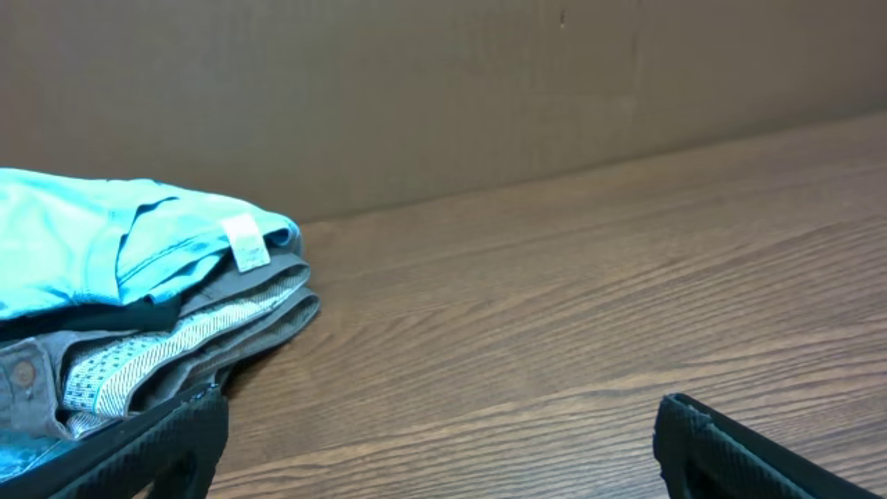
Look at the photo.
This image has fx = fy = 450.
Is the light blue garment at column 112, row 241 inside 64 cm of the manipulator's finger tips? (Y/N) Y
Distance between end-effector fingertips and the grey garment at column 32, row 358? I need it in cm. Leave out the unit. 29.1
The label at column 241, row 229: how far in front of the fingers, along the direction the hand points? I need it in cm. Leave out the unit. 27.3
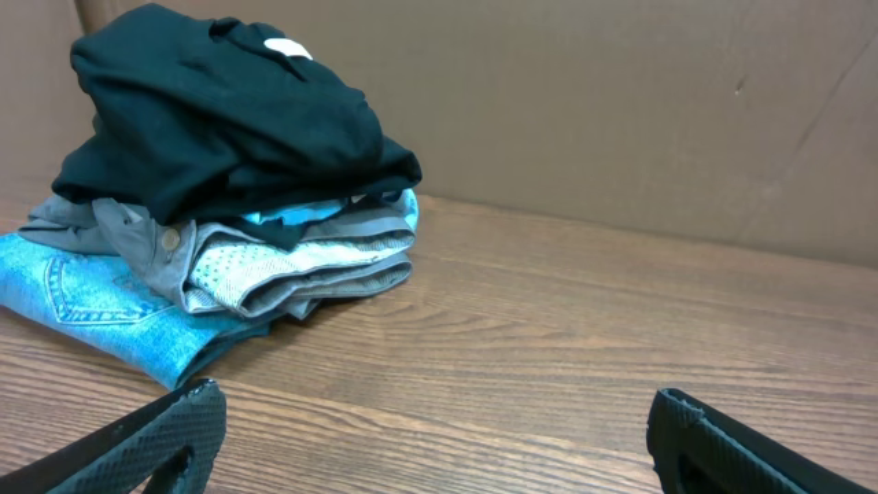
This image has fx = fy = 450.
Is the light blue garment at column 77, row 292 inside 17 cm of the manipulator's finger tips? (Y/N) N
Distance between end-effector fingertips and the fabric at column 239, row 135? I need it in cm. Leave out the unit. 24.1
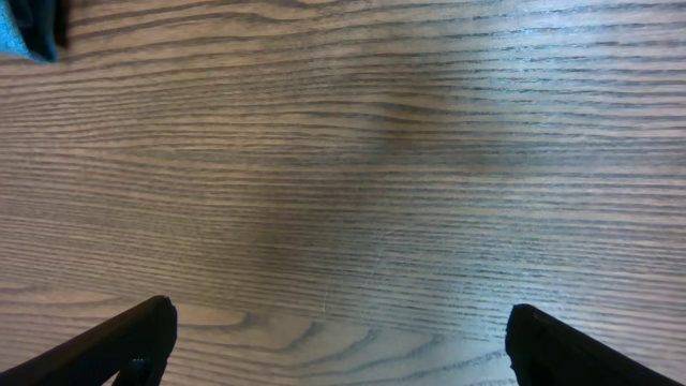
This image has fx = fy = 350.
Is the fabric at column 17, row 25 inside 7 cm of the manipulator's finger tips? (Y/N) N
